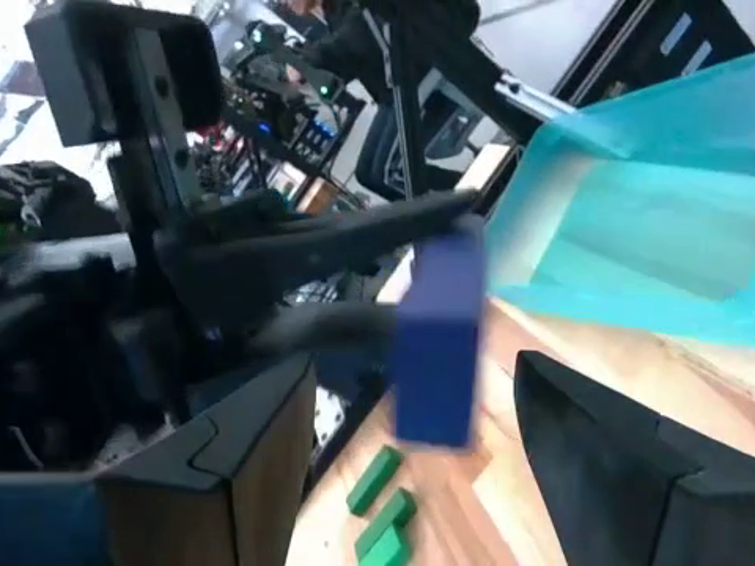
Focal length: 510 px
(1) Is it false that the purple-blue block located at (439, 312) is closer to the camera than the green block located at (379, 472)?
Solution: no
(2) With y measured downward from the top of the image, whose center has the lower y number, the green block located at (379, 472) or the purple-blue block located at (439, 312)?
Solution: the purple-blue block
